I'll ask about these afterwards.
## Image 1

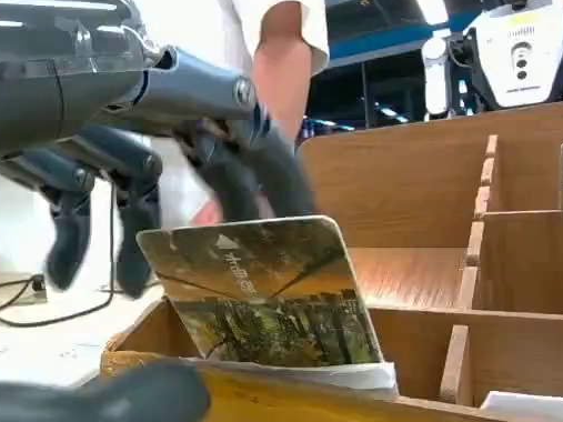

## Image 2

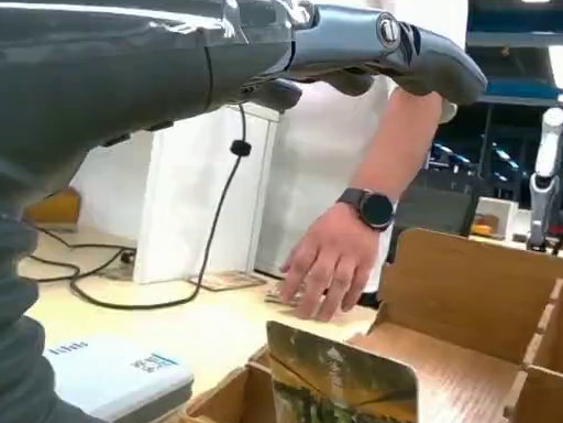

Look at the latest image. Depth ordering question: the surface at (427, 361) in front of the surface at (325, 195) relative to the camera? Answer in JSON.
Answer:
{"estimate": true}
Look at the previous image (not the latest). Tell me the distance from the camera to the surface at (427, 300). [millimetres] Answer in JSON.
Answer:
{"estimate_mm": 207}
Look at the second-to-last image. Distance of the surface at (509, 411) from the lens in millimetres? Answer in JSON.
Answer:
{"estimate_mm": 103}
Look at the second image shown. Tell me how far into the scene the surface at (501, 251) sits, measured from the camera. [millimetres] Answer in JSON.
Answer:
{"estimate_mm": 245}
